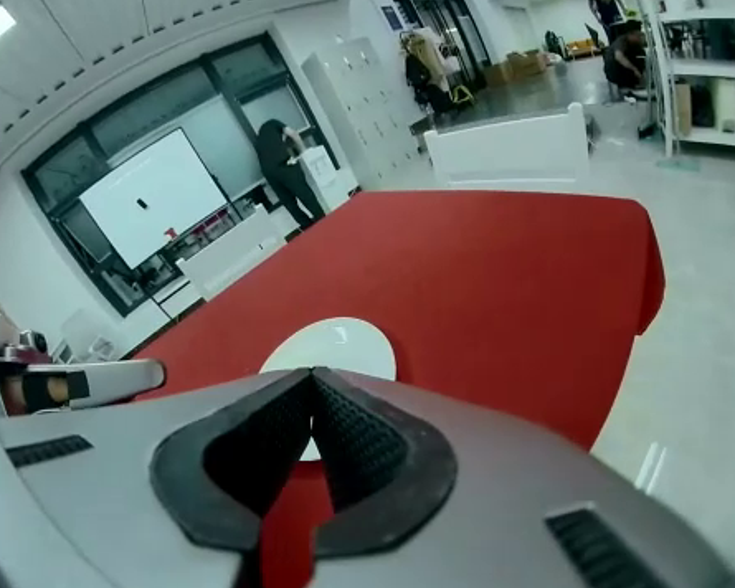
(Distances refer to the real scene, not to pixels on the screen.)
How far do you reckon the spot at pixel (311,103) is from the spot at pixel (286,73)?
0.56 metres
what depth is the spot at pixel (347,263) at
0.41 metres
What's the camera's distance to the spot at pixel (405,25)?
2.75 metres
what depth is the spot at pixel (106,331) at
1.84 metres
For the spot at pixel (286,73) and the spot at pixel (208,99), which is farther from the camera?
The spot at pixel (286,73)
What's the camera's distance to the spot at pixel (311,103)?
2.58 metres
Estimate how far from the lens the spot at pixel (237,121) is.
2.29 metres
